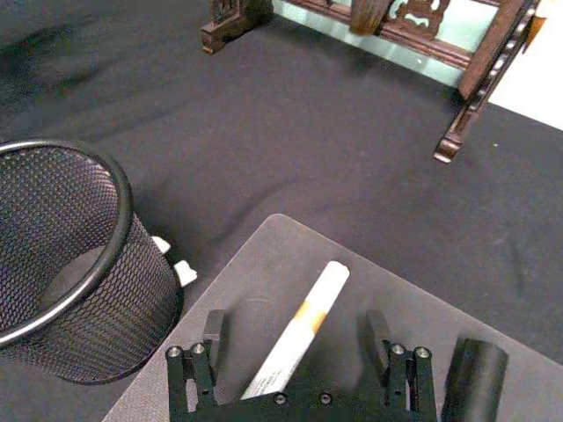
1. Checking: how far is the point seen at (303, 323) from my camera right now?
7.2 inches
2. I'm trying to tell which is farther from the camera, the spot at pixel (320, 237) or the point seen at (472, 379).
The spot at pixel (320, 237)
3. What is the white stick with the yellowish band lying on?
It is lying on a flat dark grey mat or board.
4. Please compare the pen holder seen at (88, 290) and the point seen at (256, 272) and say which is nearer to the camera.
The pen holder
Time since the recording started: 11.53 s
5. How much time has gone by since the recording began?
11.53 s have gone by since the recording began.
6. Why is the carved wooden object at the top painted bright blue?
The carved wooden object isn't bright blue; it is dark brown.
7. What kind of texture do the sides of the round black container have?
Its sides are a fine mesh full of tiny holes.
